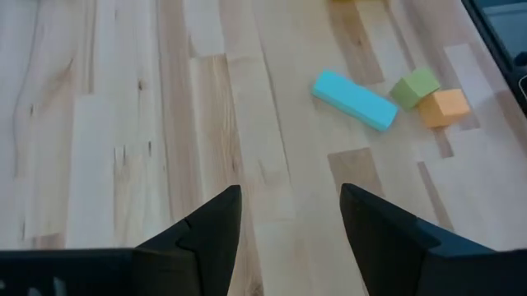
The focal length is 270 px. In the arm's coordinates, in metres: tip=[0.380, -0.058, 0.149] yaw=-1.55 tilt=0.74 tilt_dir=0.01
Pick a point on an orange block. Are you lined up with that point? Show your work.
Orange block: pixel (443, 107)
Spot straight below the gripper: (275, 232)
Offset right in the image ≈ 0.169 m
Offset up in the image ≈ 0.118 m
Image right, in the arm's axes = (cos(yaw), sin(yaw)) = (cos(-1.55), sin(-1.55)) = (0.021, -1.000)
Image up, in the arm's axes = (-sin(yaw), cos(yaw)) = (1.000, 0.021)
Move = offset right × image right + offset up × image up = 0.169 × (0.021, -1.000) + 0.118 × (1.000, 0.021) = (0.122, -0.167) m
Goal = tip + move = (0.380, -0.058) + (0.122, -0.167) = (0.502, -0.225) m
Length of the move = √(0.122² + (-0.167)²) = 0.207 m
Lined up (within 0.02 m)? 0.207 ≥ 0.02, so no
